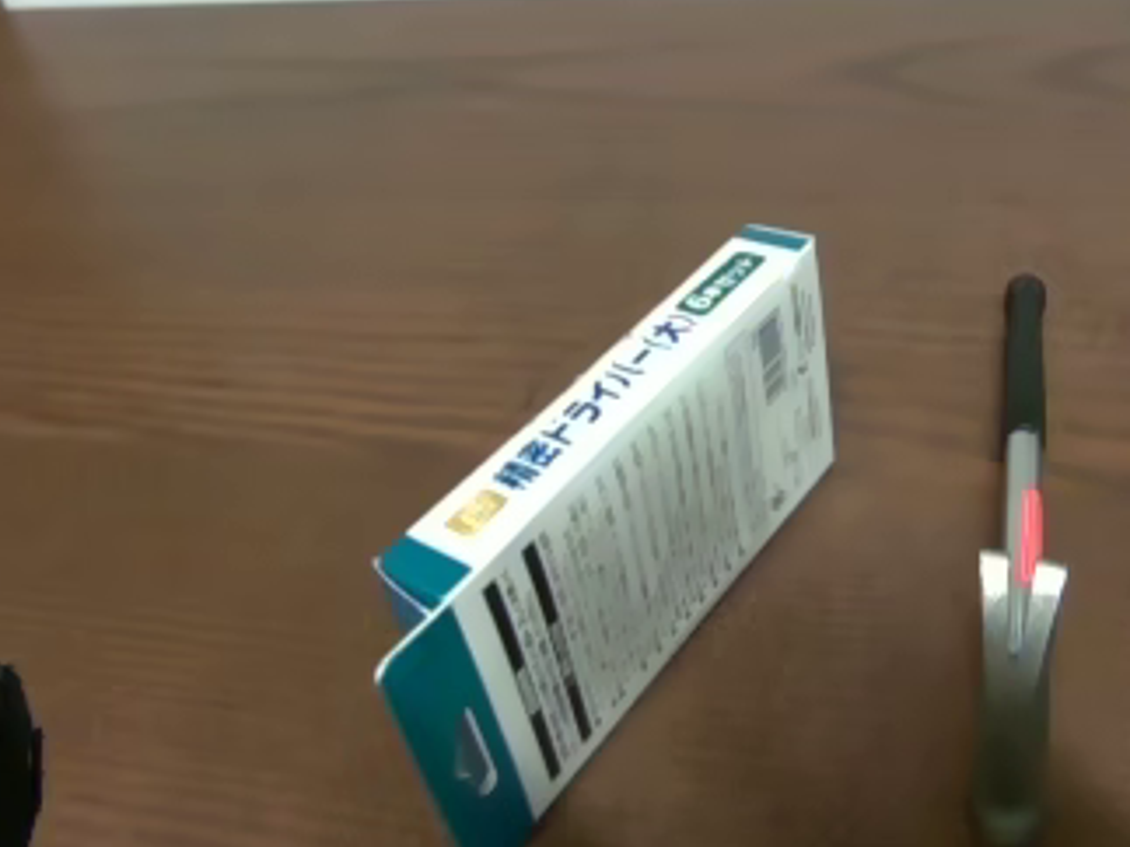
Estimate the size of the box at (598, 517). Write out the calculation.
Actual size ≈ 14.5 cm
Edges: (412, 750), (813, 251)
Size in the image = √((813 − 412)² + (750 − 251)²) = 640 px
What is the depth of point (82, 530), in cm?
33.7
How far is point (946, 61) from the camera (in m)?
0.524
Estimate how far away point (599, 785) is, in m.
0.258
